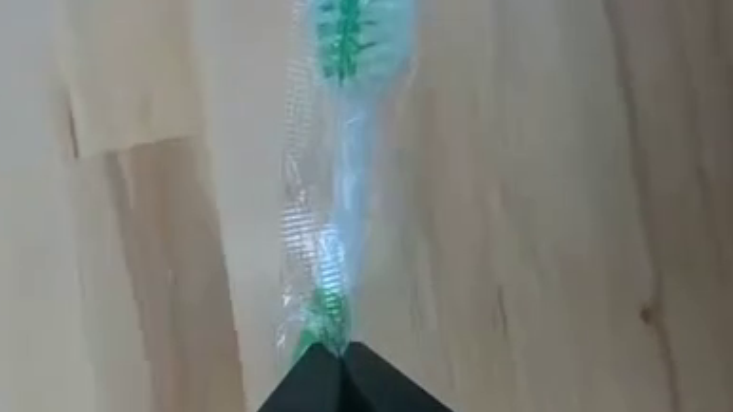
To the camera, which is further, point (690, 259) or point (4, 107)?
point (4, 107)

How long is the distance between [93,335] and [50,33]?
86mm

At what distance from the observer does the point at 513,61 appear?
0.490 feet

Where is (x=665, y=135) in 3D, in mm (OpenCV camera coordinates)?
(65, -15, 144)

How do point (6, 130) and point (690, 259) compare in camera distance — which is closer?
point (690, 259)

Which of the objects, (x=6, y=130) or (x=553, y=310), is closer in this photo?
(x=553, y=310)

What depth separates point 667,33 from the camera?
0.145 meters

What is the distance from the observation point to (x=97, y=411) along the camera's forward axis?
15.9cm

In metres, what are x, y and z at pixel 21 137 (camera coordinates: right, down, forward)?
(-0.098, -0.020, 0.166)

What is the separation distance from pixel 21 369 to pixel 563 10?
16.9cm

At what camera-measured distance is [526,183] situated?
14.7 centimetres

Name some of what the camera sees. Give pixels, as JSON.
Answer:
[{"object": "green toothbrush", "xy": [348, 181]}]

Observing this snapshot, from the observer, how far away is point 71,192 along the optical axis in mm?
163

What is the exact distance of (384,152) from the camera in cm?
15.2

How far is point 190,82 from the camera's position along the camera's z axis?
6.29 inches

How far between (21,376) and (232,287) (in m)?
0.070

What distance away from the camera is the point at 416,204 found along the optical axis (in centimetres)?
15.0

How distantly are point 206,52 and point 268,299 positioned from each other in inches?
2.61
